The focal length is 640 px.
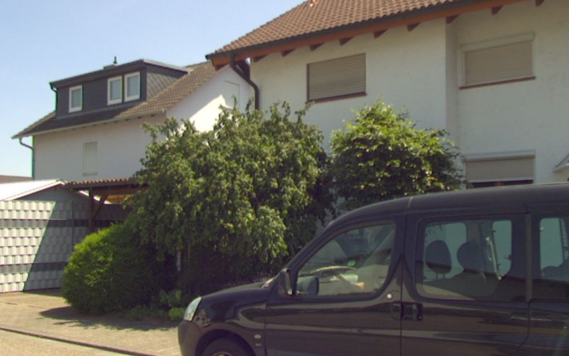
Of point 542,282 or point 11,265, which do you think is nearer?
point 542,282

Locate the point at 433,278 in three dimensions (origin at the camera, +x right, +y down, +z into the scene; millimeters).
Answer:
(947, 625, 4153)

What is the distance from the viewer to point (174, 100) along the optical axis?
24959 millimetres

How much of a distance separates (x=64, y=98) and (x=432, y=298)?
91.3 feet

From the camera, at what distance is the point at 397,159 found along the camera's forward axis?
10.3 m

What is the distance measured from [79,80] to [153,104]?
4.98 meters

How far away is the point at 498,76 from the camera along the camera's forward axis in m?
12.8

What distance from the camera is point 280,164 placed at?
10610mm

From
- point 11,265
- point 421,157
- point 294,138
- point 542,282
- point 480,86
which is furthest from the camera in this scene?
point 11,265

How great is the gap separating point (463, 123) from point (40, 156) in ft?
71.9

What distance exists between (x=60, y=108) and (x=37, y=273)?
16617 mm

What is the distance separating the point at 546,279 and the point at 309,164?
7.25 metres

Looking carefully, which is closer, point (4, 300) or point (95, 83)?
point (4, 300)

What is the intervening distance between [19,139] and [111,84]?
215 inches

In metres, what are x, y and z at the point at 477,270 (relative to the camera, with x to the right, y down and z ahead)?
(1.18, 0.56, 4.02)

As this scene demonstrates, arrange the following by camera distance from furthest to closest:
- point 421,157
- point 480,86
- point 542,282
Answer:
1. point 480,86
2. point 421,157
3. point 542,282

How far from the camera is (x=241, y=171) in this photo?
9.86 meters

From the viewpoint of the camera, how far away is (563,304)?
3.64 meters

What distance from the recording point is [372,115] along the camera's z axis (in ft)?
36.0

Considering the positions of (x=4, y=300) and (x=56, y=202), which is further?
(x=56, y=202)

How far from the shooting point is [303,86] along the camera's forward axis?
14.6 meters

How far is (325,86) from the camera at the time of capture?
14.3 metres

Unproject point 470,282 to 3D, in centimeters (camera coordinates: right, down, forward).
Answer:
(113, 62, 400)
